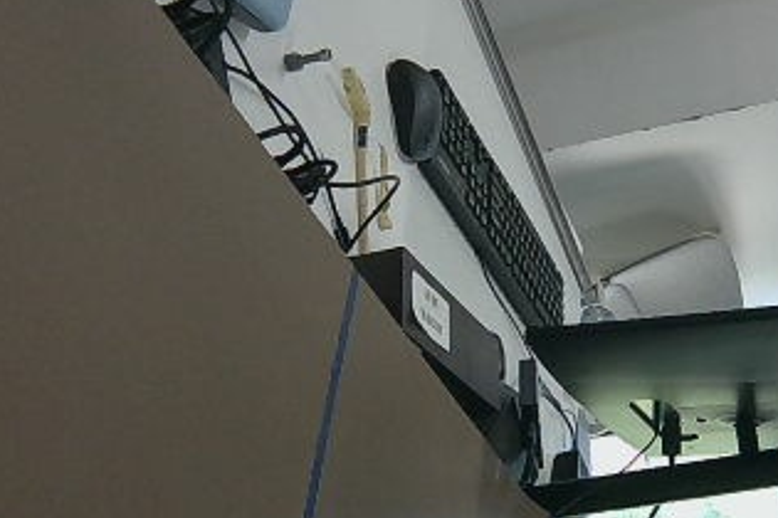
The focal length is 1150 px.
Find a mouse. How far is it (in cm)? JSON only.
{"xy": [416, 94], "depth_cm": 119.3}
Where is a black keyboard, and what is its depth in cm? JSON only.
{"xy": [470, 186], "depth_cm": 132.8}
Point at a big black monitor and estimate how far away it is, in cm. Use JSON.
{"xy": [754, 383], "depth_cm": 113.6}
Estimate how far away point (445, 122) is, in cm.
127.8
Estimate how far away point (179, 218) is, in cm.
61.9
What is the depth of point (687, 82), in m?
2.42
